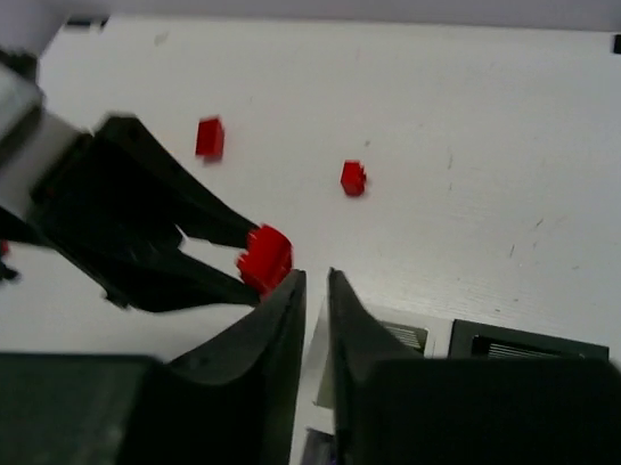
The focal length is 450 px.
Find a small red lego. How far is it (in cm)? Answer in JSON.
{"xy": [352, 177], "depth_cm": 53.9}
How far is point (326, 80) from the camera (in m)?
0.658
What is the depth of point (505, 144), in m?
0.544
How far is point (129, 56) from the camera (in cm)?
79.9
